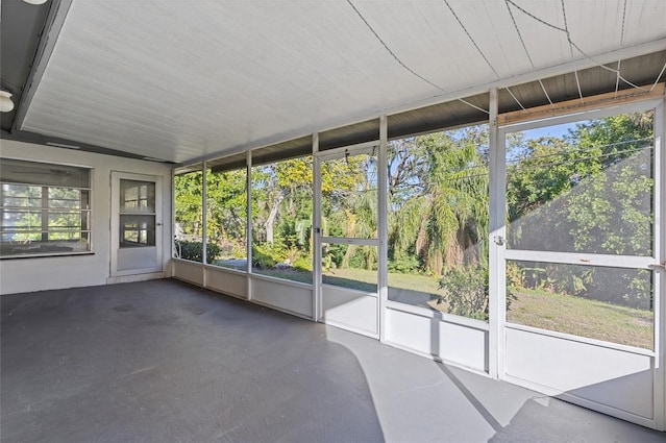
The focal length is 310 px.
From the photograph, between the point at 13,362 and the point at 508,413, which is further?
the point at 13,362

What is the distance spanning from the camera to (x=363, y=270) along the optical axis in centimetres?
357

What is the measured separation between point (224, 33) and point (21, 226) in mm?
5698

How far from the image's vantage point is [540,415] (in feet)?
6.83

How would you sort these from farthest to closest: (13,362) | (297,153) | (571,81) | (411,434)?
(297,153), (13,362), (571,81), (411,434)

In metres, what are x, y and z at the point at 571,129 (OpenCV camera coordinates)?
(1.75, -0.67, 2.30)

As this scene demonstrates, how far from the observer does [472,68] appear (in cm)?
235

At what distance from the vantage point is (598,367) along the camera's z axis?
2.15m

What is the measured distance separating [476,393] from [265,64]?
2.94m

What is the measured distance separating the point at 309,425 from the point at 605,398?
199cm

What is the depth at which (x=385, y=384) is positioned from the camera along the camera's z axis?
97.3 inches

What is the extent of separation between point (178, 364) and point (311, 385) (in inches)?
48.4

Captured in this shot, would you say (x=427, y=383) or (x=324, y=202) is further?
(x=324, y=202)

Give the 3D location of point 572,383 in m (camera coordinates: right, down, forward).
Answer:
(1.70, 1.15, 2.23)

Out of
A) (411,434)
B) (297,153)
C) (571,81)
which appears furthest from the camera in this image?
(297,153)

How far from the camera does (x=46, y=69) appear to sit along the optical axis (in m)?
2.61

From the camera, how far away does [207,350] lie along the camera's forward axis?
3.07 m

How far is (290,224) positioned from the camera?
4517 millimetres

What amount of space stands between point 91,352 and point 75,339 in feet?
1.78

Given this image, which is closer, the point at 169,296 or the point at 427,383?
the point at 427,383

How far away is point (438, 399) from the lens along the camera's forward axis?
7.40 feet

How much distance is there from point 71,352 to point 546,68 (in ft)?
15.5

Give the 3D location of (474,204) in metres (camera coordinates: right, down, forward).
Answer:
(1.25, -0.15, 2.77)
